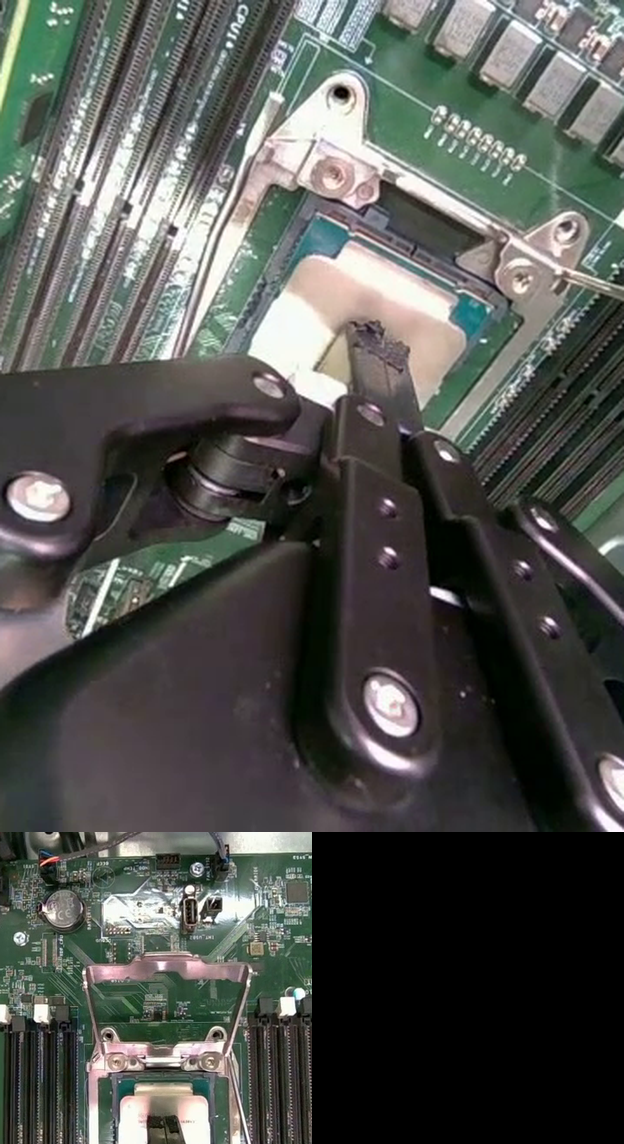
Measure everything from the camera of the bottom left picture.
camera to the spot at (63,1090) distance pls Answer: The depth is 16.6 cm.
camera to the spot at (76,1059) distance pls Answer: The depth is 16.8 cm.
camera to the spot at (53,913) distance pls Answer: The depth is 16.9 cm.
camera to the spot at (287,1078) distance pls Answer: The depth is 16.7 cm.
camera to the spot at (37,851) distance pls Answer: The depth is 19.4 cm.
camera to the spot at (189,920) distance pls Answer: The depth is 16.6 cm.
